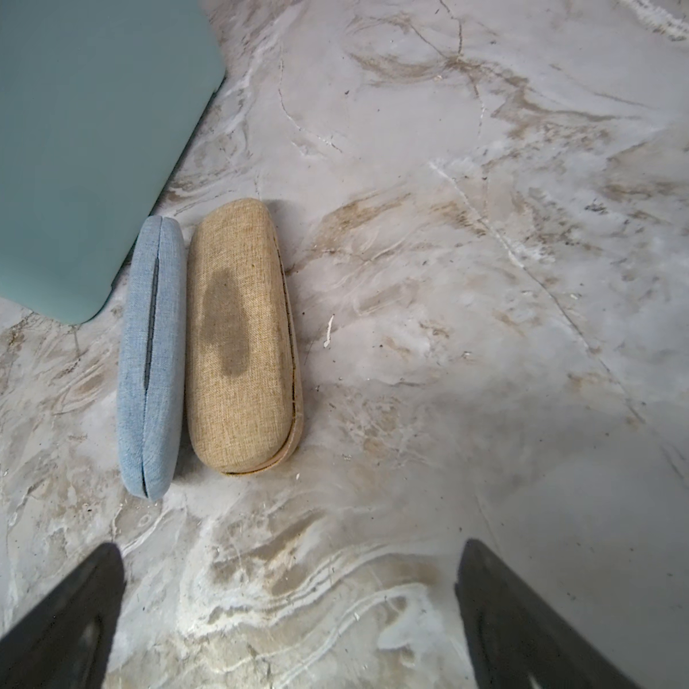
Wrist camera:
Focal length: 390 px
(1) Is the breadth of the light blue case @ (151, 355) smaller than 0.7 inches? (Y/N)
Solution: N
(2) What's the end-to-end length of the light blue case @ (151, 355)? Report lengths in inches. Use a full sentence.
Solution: At its longest, the light blue case @ (151, 355) measures roughly 5.6 inches.
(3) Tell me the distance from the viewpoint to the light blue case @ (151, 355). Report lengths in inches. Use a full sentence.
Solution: The light blue case @ (151, 355) lies at roughly 7.9 inches from the camera.
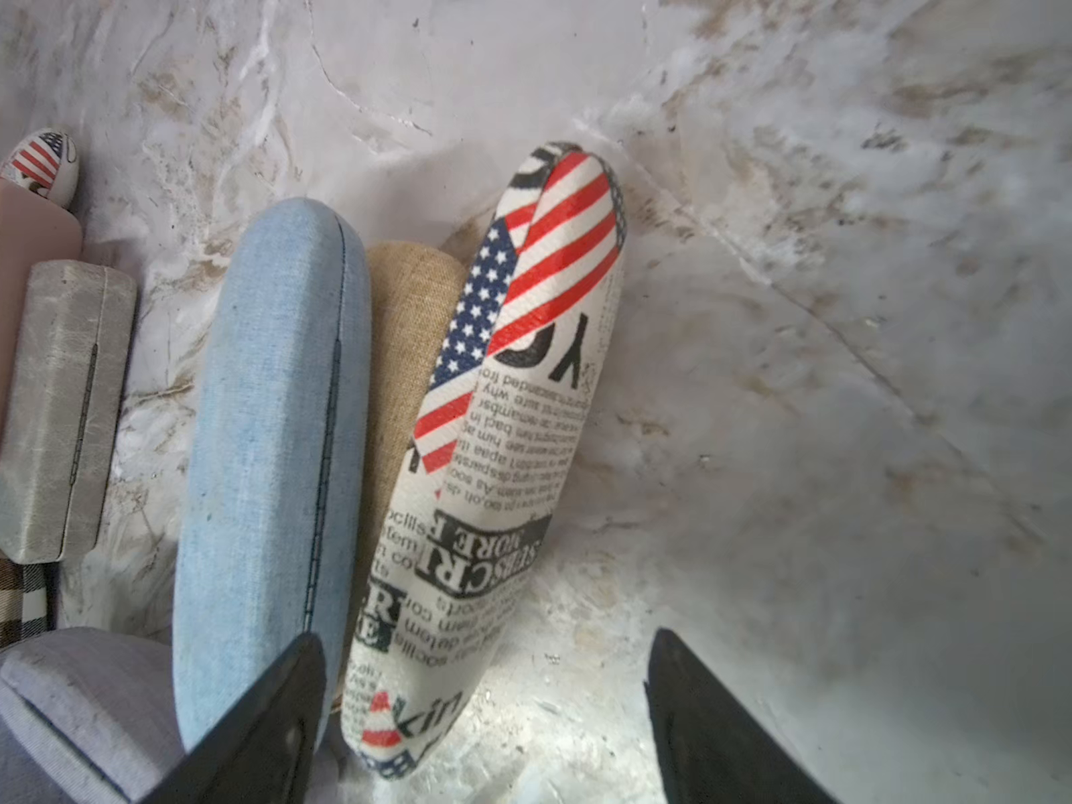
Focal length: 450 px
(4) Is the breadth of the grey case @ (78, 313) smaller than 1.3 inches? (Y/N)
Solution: N
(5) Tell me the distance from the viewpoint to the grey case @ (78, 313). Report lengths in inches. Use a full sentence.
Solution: The grey case @ (78, 313) lies at roughly 9.8 inches from the camera.
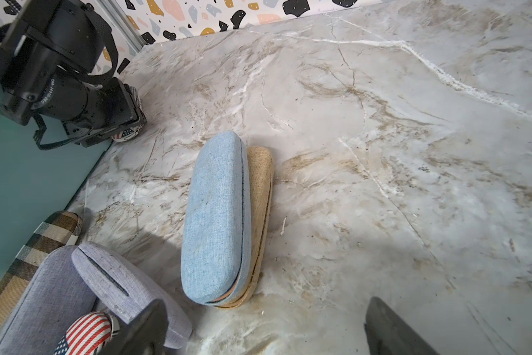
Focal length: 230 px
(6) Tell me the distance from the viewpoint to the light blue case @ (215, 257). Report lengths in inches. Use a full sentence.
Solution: The light blue case @ (215, 257) lies at roughly 6.7 inches from the camera.
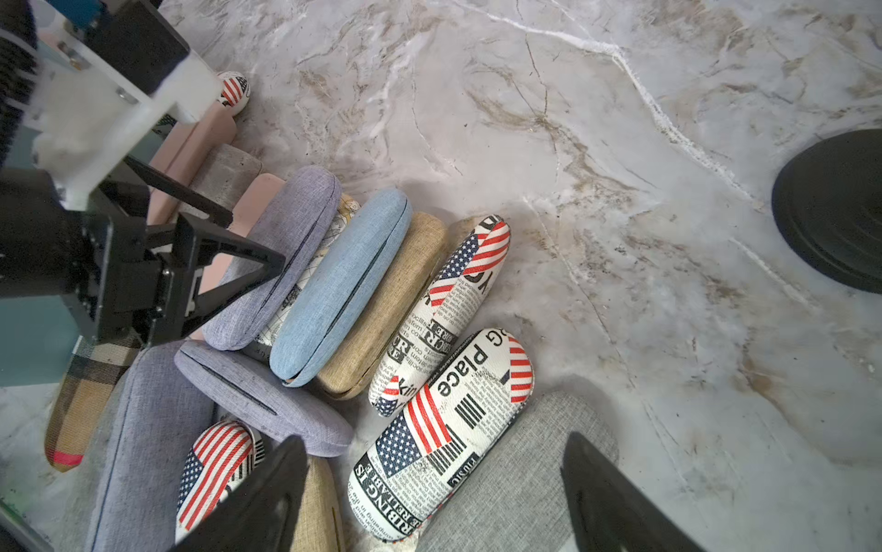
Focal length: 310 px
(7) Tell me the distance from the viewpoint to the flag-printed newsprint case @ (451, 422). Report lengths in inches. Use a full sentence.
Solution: The flag-printed newsprint case @ (451, 422) lies at roughly 8.3 inches from the camera.
